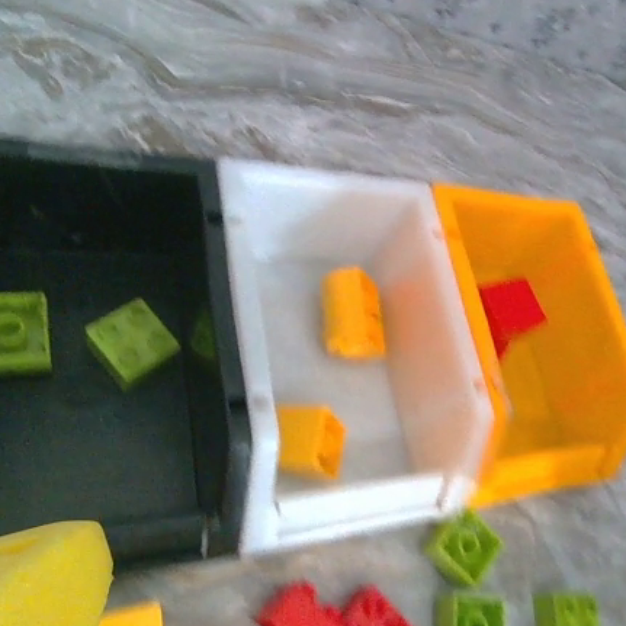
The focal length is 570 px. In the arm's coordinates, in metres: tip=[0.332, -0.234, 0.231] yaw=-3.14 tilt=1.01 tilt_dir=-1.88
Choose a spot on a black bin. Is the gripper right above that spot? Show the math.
Black bin: at (73, 456)
Where the gripper would land: (193, 610)
Offset right in the picture ≈ -0.066 m
Offset up in the picture ≈ 0.063 m
Picture right, in the arm's axes = (cos(yaw), sin(yaw)) = (cos(-3.14), sin(-3.14)) = (-1.000, -0.002)
Picture up, in the arm's axes = (-sin(yaw), cos(yaw)) = (0.002, -1.000)
Move = offset right × picture right + offset up × picture up = -0.066 × (-1.000, -0.002) + 0.063 × (0.002, -1.000) = (0.066, -0.063) m
New position = tip + move = (0.332, -0.234) + (0.066, -0.063) = (0.398, -0.297) m
Length of the move = √(0.066² + (-0.063)²) = 0.091 m
Lined up (within 0.02 m)? 0.091 ≥ 0.02, so no
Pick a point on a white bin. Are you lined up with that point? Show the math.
White bin: at (414, 304)
Where the gripper would land: (193, 610)
Offset right in the picture ≈ 0.090 m
Offset up in the picture ≈ 0.161 m
Picture right, in the arm's axes = (cos(yaw), sin(yaw)) = (cos(-3.14), sin(-3.14)) = (-1.000, -0.002)
Picture up, in the arm's axes = (-sin(yaw), cos(yaw)) = (0.002, -1.000)
Move = offset right × picture right + offset up × picture up = 0.090 × (-1.000, -0.002) + 0.161 × (0.002, -1.000) = (-0.090, -0.161) m
New position = tip + move = (0.332, -0.234) + (-0.090, -0.161) = (0.242, -0.395) m
Length of the move = √((-0.090)² + (-0.161)²) = 0.184 m
Lined up (within 0.02 m)? 0.184 ≥ 0.02, so no
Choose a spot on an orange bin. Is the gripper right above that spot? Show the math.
Orange bin: at (588, 340)
Where the gripper would land: (193, 610)
Offset right in the picture ≈ 0.214 m
Offset up in the picture ≈ 0.163 m
Picture right, in the arm's axes = (cos(yaw), sin(yaw)) = (cos(-3.14), sin(-3.14)) = (-1.000, -0.002)
Picture up, in the arm's axes = (-sin(yaw), cos(yaw)) = (0.002, -1.000)
Move = offset right × picture right + offset up × picture up = 0.214 × (-1.000, -0.002) + 0.163 × (0.002, -1.000) = (-0.214, -0.163) m
New position = tip + move = (0.332, -0.234) + (-0.214, -0.163) = (0.118, -0.397) m
Length of the move = √((-0.214)² + (-0.163)²) = 0.269 m
Lined up (within 0.02 m)? 0.269 ≥ 0.02, so no
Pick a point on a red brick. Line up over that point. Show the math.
Red brick: at (511, 308)
Where the gripper would land: (193, 610)
Offset right in the picture ≈ 0.144 m
Offset up in the picture ≈ 0.162 m
Picture right, in the arm's axes = (cos(yaw), sin(yaw)) = (cos(-3.14), sin(-3.14)) = (-1.000, -0.002)
Picture up, in the arm's axes = (-sin(yaw), cos(yaw)) = (0.002, -1.000)
Move = offset right × picture right + offset up × picture up = 0.144 × (-1.000, -0.002) + 0.162 × (0.002, -1.000) = (-0.144, -0.162) m
New position = tip + move = (0.332, -0.234) + (-0.144, -0.162) = (0.188, -0.396) m
Length of the move = √((-0.144)² + (-0.162)²) = 0.217 m
Lined up already (within 0.02 m)? 0.217 ≥ 0.02, so no
